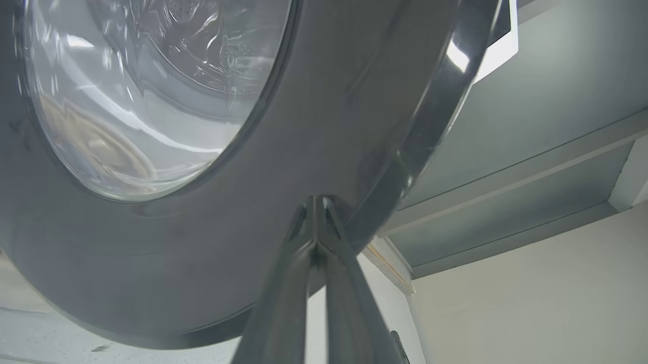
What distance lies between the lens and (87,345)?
42.1 cm

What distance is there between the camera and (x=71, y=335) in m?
0.408
